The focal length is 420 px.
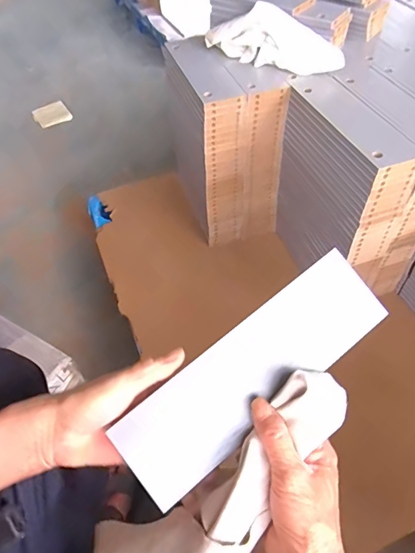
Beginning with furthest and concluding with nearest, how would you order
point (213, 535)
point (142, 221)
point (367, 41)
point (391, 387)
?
point (142, 221), point (367, 41), point (391, 387), point (213, 535)

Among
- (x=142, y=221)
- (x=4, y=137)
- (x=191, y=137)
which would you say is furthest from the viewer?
(x=4, y=137)

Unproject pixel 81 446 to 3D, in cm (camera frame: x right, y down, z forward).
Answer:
(-11.0, 14.8, 36.8)

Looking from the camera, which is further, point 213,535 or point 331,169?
point 331,169

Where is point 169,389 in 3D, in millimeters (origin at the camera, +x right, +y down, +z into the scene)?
(-33, 99, 369)

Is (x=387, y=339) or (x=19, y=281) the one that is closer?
(x=387, y=339)

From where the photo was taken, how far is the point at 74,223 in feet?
4.23

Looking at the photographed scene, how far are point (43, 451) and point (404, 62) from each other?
2.820 ft

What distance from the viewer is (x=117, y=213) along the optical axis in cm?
108.4

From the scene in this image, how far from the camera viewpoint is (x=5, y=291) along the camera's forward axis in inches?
46.01

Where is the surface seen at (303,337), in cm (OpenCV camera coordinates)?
(8.9, 5.7, 38.7)

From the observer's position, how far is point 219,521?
0.33 metres

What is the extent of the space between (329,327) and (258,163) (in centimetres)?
52.7

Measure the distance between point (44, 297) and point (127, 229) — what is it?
12.98 inches

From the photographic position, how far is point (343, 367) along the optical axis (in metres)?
0.76

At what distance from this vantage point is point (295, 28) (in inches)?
28.19

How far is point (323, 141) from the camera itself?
0.79m

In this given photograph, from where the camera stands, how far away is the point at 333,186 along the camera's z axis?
2.780 ft

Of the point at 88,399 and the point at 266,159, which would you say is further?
the point at 266,159

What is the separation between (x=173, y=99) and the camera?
1.15m

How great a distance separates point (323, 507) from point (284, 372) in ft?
0.35

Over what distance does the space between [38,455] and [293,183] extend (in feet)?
2.37

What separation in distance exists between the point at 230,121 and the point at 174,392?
0.54 meters
